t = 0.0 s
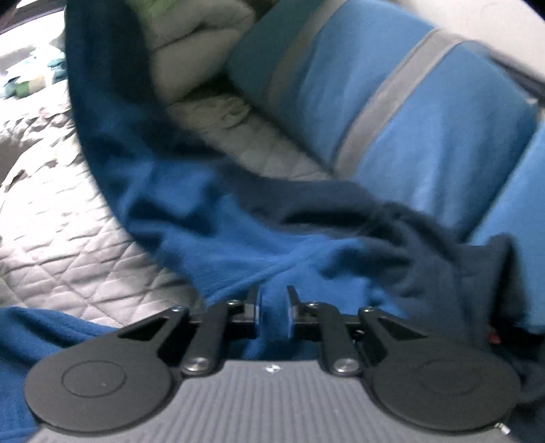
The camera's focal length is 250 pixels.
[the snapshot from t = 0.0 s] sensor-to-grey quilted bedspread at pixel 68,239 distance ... 18.5 cm
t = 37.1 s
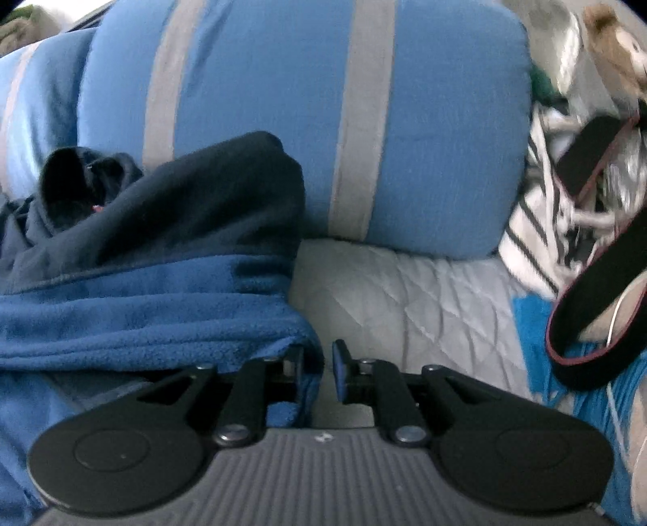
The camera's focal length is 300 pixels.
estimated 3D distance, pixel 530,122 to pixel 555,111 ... 6.3 cm
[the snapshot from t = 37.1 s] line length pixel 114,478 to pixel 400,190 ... 29.4 cm
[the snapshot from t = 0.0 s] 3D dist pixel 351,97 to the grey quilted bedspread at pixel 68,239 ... 40.2 cm
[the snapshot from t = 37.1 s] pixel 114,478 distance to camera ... 3.3 cm
